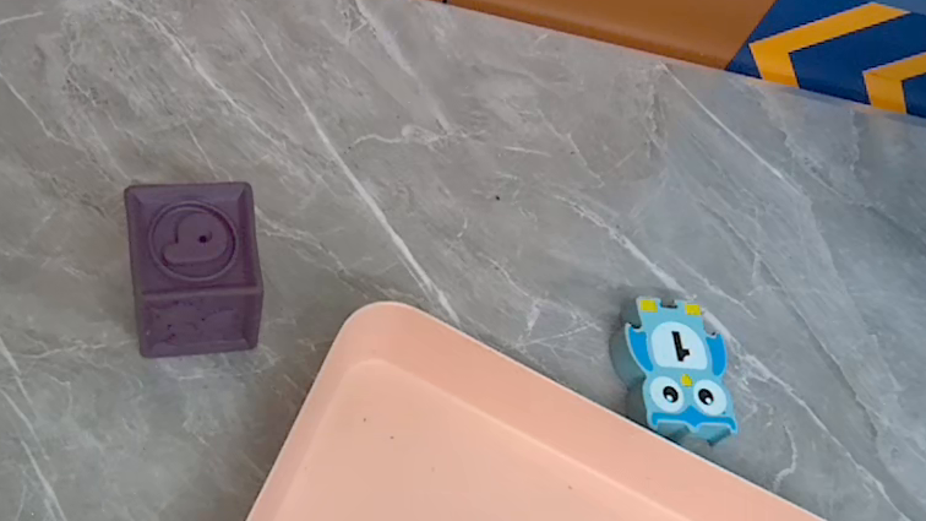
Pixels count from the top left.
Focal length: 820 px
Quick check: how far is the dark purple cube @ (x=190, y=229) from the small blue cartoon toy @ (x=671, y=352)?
24.2cm

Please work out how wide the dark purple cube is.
5.3cm

